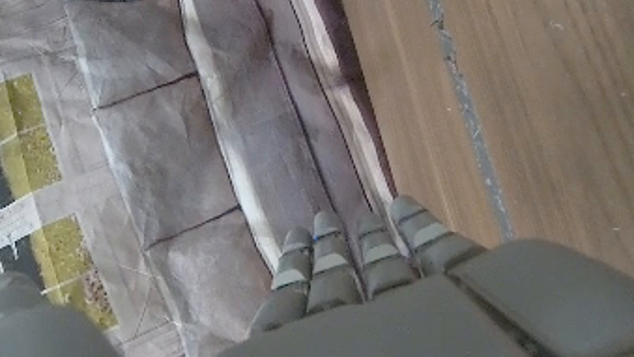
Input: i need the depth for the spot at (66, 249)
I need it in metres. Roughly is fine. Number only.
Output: 0.49
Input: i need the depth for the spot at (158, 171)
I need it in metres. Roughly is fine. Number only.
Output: 0.55
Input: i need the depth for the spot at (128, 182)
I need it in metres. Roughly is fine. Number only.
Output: 0.53
